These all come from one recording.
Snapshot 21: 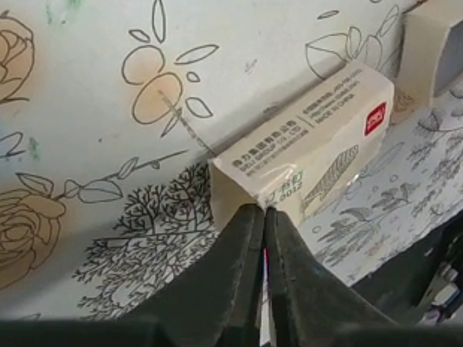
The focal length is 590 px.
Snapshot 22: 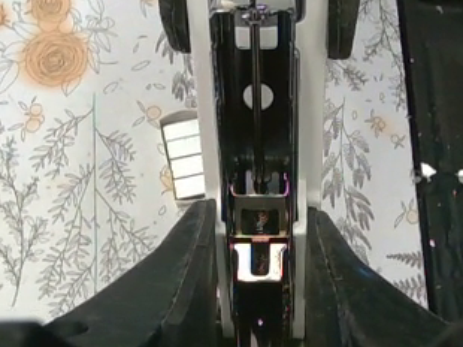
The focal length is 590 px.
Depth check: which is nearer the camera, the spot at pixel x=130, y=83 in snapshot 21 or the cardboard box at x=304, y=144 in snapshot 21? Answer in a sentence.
Of the cardboard box at x=304, y=144 in snapshot 21 and the spot at pixel x=130, y=83 in snapshot 21, the one nearer the lens is the spot at pixel x=130, y=83 in snapshot 21.
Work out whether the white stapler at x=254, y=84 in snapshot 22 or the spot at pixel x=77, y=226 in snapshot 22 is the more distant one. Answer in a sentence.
Of the pair the white stapler at x=254, y=84 in snapshot 22 and the spot at pixel x=77, y=226 in snapshot 22, the one farther out is the spot at pixel x=77, y=226 in snapshot 22.
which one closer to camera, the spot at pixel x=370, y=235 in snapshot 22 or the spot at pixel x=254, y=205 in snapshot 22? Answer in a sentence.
Of the spot at pixel x=254, y=205 in snapshot 22 and the spot at pixel x=370, y=235 in snapshot 22, the one nearer the lens is the spot at pixel x=254, y=205 in snapshot 22.
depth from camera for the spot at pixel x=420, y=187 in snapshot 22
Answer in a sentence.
From where the picture was taken, the spot at pixel x=420, y=187 in snapshot 22 is about 15 inches away.
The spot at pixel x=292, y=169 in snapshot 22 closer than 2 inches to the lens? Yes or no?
no
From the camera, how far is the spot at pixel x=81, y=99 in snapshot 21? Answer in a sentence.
Along the camera's viewing axis, the spot at pixel x=81, y=99 in snapshot 21 is 4 inches out.
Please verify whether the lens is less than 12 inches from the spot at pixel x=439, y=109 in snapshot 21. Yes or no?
yes
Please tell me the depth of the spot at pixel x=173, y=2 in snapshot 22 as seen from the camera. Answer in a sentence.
The camera is separated from the spot at pixel x=173, y=2 in snapshot 22 by 5 inches.
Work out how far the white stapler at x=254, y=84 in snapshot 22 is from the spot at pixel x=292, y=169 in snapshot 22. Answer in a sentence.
A string stretched from the white stapler at x=254, y=84 in snapshot 22 to the spot at pixel x=292, y=169 in snapshot 22 would measure 1 inch.
